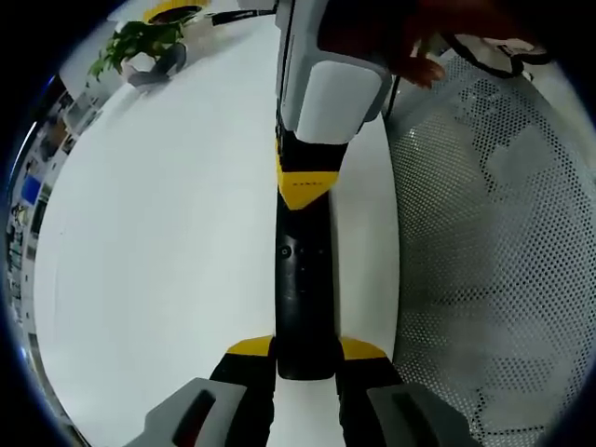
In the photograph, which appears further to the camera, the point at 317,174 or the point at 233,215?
the point at 233,215

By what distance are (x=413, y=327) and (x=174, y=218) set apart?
0.23 metres

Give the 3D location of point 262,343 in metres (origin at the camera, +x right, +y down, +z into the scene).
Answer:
(-0.024, 0.055, 0.090)

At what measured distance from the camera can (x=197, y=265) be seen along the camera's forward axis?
0.14 meters

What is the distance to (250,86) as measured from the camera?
0.21 meters

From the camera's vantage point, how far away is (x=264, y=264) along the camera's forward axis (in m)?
0.14

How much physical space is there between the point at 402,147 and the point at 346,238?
109 millimetres

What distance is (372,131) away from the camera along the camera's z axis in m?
0.18

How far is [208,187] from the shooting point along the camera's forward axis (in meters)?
0.16

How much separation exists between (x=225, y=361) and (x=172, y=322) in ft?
0.33

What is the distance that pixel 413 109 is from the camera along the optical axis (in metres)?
0.15

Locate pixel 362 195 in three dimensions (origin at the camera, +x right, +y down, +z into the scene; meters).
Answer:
(0.046, -0.035, 0.159)

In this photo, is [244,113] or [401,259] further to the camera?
[244,113]

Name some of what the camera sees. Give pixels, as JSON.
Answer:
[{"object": "perforated mesh chair", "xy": [494, 233]}, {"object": "potted plant", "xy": [140, 42]}]

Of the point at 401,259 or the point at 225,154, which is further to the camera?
the point at 225,154

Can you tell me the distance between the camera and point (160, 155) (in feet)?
0.59

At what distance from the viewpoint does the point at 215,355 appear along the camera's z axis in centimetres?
12.2

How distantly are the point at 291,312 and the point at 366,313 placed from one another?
0.05m
